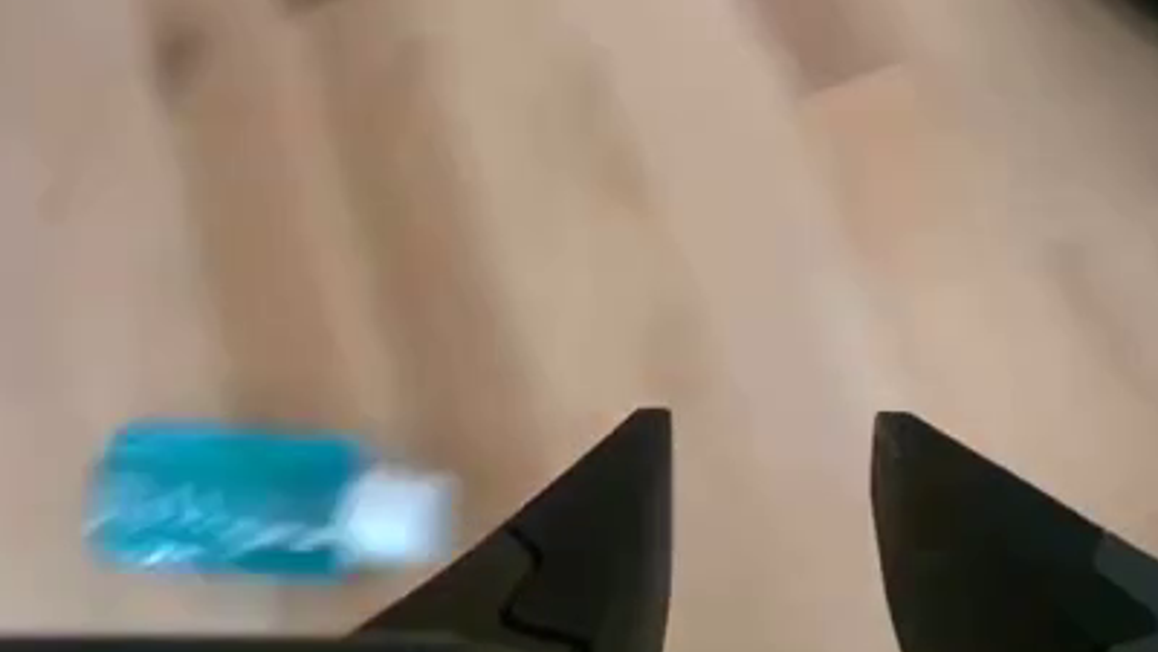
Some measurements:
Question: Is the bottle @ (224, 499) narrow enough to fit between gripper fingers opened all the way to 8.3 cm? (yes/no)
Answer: Yes

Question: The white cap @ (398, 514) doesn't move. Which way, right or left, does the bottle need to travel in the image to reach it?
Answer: Right

